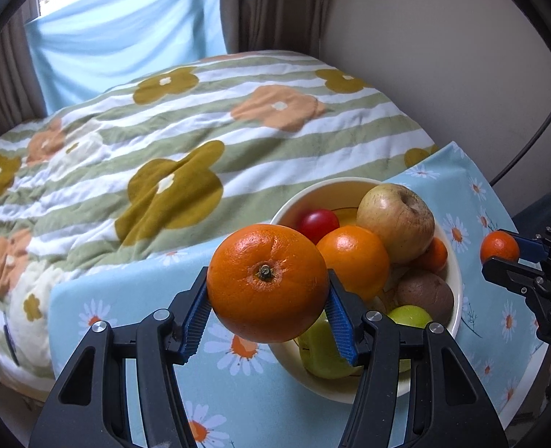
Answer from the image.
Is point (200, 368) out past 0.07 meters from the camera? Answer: yes
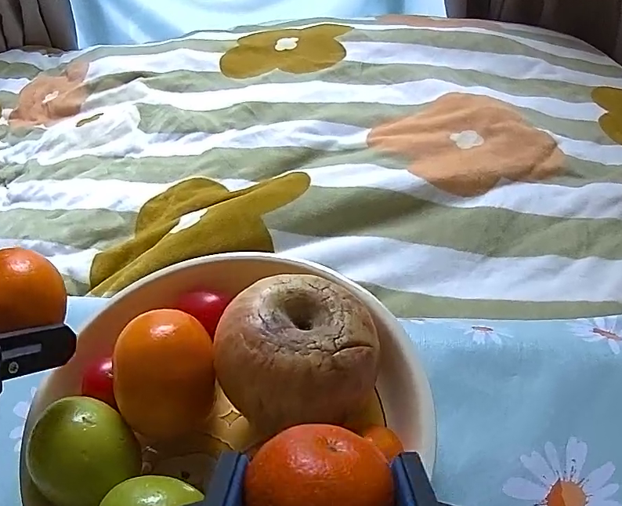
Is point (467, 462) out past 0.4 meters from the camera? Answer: no
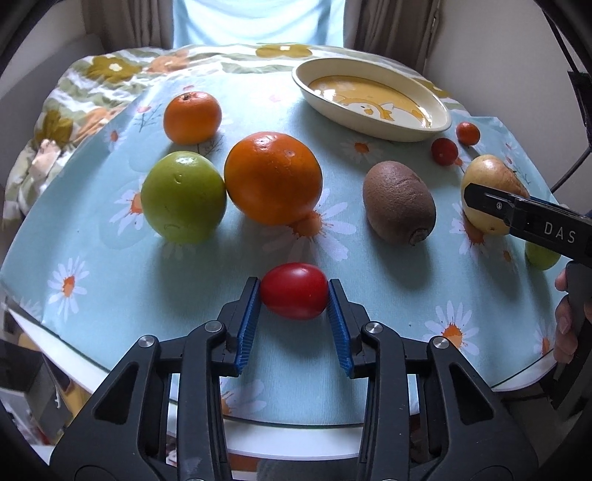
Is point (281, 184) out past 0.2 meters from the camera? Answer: no
